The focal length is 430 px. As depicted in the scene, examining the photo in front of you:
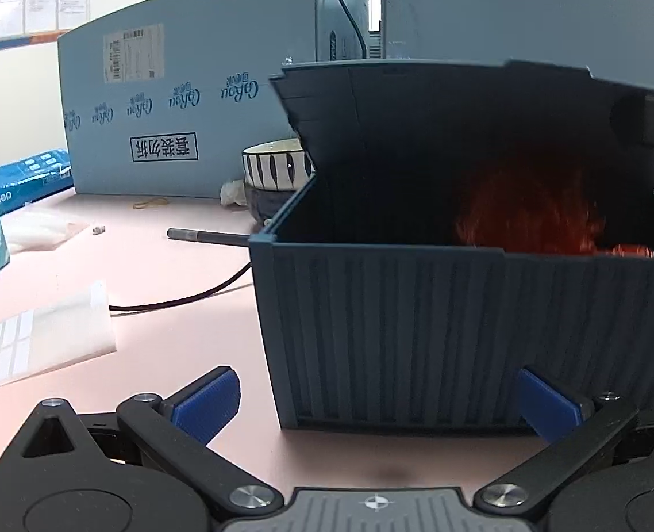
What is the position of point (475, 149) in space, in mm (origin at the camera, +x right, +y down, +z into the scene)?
(67, -54, 183)

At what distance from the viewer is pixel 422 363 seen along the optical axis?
15.6 centimetres

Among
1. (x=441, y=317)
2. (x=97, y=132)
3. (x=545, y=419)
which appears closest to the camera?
(x=545, y=419)

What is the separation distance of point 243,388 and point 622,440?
17.4 centimetres

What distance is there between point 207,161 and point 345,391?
1.328 ft

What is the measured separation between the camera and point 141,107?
505 mm

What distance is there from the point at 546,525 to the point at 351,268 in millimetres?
105

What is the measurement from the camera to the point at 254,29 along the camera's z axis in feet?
1.327

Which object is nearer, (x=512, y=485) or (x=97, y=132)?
(x=512, y=485)

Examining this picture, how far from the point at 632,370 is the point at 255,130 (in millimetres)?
424

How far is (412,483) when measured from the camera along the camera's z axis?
0.151 metres

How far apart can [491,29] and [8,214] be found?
2.410 feet

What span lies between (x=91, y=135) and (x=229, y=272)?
0.417 m

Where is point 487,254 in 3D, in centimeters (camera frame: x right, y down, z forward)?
(5.2, -0.4, 13.3)

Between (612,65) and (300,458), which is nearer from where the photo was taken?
(300,458)

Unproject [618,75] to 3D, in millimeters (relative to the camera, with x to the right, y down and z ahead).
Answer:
(274, -187, 313)

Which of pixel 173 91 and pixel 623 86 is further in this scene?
pixel 173 91

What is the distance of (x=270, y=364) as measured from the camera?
0.169 meters

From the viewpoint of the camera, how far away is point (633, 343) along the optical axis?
136 millimetres

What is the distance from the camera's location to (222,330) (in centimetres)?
25.6

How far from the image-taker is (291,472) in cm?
16.1

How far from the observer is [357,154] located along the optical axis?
207 millimetres

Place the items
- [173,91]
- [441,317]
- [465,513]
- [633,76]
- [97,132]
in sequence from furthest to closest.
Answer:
[97,132] > [173,91] > [633,76] > [441,317] > [465,513]
